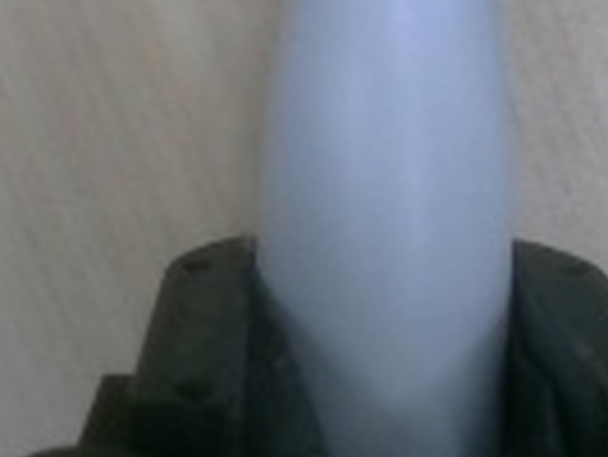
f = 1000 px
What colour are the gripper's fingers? Black or very dark grey
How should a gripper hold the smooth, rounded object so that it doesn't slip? Grip it firmly but gently from both sides
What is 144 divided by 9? 16
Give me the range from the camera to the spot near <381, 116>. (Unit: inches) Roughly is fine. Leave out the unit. 3
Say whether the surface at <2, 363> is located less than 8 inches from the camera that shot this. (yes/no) yes
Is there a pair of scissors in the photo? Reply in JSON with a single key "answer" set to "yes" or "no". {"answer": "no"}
